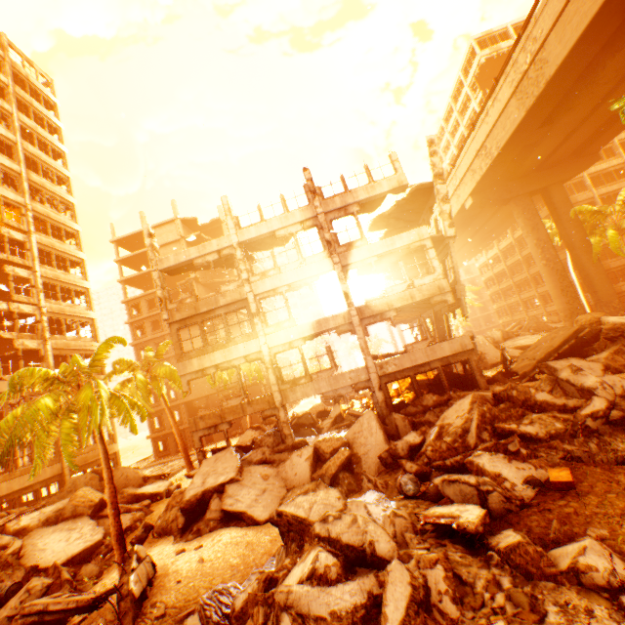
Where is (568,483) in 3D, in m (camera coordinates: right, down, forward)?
(5.31, 3.55, 6.47)

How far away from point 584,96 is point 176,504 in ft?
107

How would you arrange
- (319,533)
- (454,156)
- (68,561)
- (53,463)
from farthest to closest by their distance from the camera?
1. (454,156)
2. (53,463)
3. (68,561)
4. (319,533)

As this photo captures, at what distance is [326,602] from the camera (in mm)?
4391

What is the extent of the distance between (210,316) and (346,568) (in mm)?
14238

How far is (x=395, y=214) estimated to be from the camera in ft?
65.8

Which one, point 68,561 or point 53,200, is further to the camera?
point 53,200

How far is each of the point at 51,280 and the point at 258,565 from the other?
28.0 metres

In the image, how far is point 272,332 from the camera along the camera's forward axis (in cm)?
1675

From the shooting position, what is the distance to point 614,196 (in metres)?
42.7

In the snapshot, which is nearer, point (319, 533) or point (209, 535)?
point (319, 533)

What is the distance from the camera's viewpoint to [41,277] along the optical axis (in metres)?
25.0

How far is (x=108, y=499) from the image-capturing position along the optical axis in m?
11.3

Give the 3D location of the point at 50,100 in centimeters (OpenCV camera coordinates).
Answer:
(-2716, -2200, 3238)

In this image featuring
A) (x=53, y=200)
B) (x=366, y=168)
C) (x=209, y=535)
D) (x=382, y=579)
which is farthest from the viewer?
(x=53, y=200)

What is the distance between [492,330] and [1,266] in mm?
45988

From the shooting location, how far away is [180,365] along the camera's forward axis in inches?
671

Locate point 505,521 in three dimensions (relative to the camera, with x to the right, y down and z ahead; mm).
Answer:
(3800, 4127, 6156)

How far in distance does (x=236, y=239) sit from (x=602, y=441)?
1667 cm

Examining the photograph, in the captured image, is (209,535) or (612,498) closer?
(612,498)

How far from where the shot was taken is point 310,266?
16906 millimetres

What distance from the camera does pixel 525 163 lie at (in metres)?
26.0

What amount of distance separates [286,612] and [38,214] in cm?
3443
